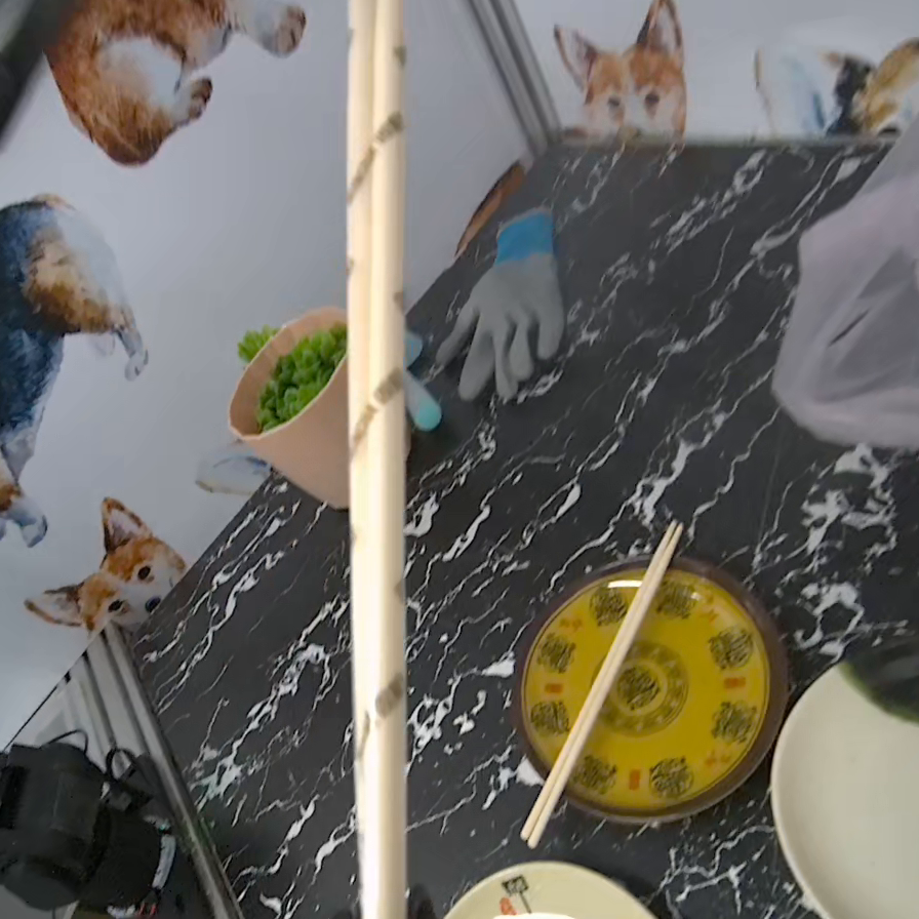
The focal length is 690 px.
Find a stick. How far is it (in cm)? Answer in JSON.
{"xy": [662, 556], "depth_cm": 41.1}
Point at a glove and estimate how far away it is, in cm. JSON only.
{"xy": [512, 317], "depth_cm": 61.0}
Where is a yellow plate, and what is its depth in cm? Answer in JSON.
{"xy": [696, 702], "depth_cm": 37.6}
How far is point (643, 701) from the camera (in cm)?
39.3
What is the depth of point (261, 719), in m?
0.575
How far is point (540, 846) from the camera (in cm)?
39.1
